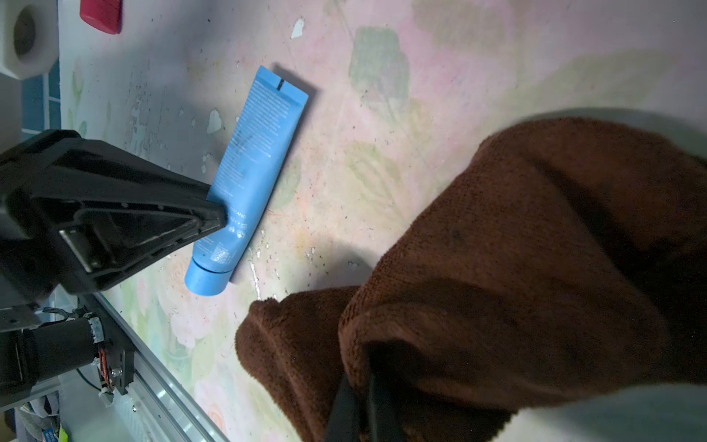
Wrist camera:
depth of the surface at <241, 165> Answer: 16 centimeters
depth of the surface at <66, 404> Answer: 54 centimeters
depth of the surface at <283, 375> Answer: 9 centimeters
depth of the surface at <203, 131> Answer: 21 centimeters
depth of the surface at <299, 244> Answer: 16 centimeters
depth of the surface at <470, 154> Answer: 11 centimeters
